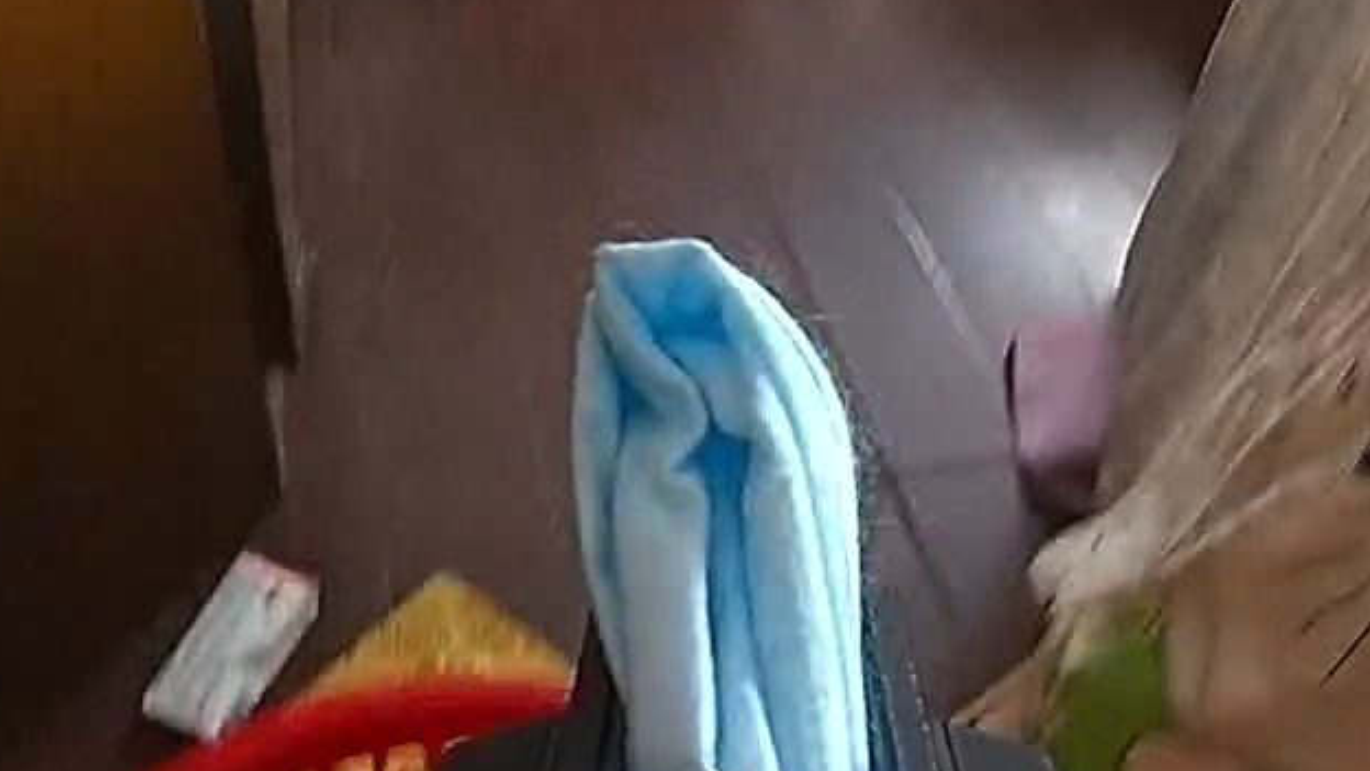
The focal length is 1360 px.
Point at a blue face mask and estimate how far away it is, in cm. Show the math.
Pixel: (710, 425)
Edges: (625, 704), (864, 688)
Apparent size = √((864 − 625)² + (704 − 688)²) = 240 px
Real size ≈ 1.7 cm
Distance = focal length × real size ÷ apparent size = 1360 × 1.7 ÷ 240 = 9.6 cm
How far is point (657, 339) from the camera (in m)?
0.110
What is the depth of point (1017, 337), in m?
0.872
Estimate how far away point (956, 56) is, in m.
1.145
